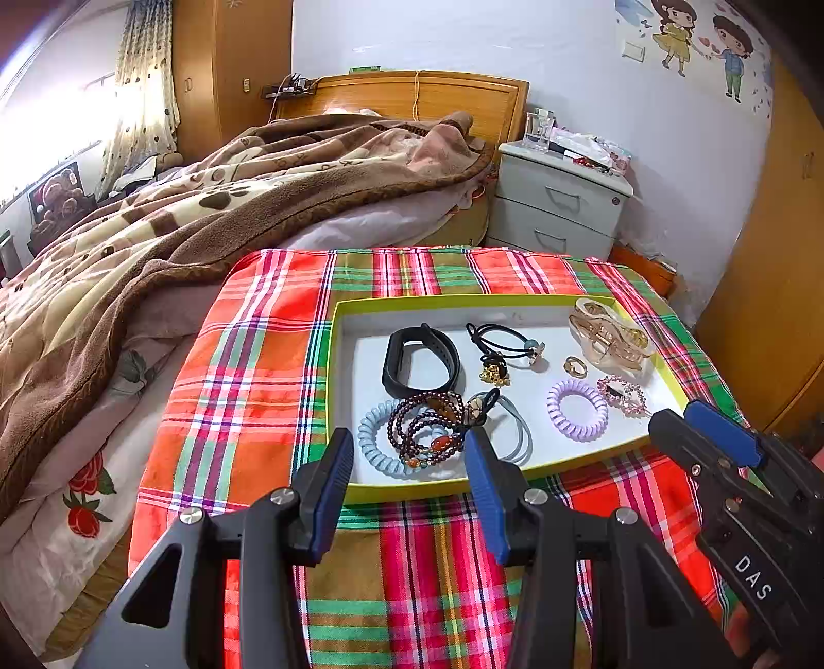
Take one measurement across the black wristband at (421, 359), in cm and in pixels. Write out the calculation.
Real size ≈ 5.5 cm
Edge pixels: (383, 366), (457, 353)
Apparent size = √((457 − 383)² + (366 − 353)²) = 75 px
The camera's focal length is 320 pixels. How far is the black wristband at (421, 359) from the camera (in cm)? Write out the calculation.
Depth = focal length × real size ÷ apparent size = 320 × 5.5 ÷ 75 = 23.5 cm
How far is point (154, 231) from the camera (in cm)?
51.7
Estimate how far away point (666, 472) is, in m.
0.175
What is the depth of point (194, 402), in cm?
20.1
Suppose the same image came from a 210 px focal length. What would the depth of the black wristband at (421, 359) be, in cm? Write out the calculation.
Depth = focal length × real size ÷ apparent size = 210 × 5.5 ÷ 75 = 15.4 cm
